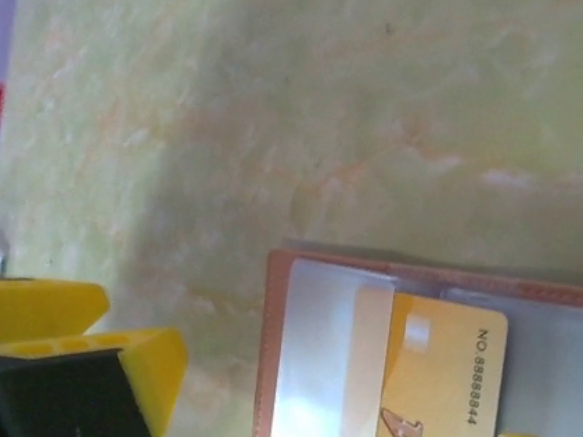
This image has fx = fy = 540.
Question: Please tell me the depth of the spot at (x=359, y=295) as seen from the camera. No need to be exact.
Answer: ~17cm

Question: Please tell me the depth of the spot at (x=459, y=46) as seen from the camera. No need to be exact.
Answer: ~17cm

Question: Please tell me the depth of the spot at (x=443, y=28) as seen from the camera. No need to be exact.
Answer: ~17cm

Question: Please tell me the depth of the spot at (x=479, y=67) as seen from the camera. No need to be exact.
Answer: ~16cm

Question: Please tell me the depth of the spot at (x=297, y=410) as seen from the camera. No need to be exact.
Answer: ~19cm

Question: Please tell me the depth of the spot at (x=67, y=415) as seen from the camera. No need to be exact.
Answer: ~16cm

